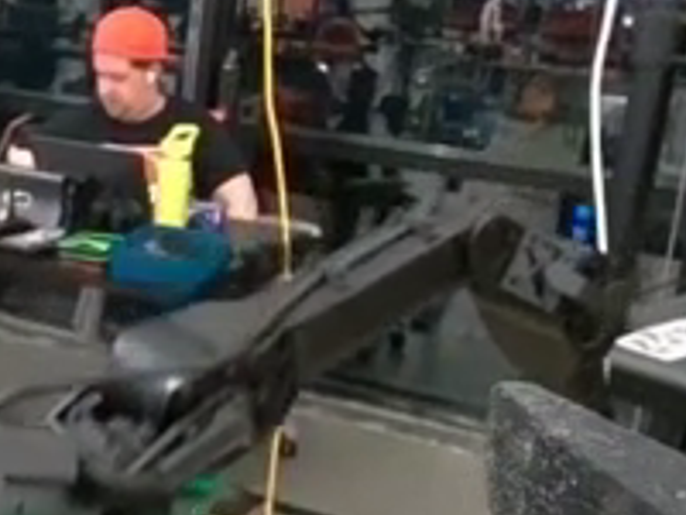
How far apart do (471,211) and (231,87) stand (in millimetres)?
2920

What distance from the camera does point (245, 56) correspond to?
3.468 m

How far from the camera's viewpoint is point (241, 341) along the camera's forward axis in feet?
1.742

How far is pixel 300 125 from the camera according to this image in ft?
11.946

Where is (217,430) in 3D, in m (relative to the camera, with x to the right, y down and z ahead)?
(-0.058, 0.078, 0.506)

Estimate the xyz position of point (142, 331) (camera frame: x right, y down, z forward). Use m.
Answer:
(-0.100, 0.036, 0.542)

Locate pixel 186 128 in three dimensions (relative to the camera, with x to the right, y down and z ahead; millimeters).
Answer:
(-372, -302, 2586)

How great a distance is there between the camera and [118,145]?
2.697 meters

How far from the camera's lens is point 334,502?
312.3cm

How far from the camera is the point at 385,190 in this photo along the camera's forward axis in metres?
3.632

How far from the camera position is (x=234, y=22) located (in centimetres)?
344.0

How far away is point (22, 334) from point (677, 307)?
2.686 metres

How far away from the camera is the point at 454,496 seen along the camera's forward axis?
3303mm

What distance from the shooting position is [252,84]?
11.419 ft
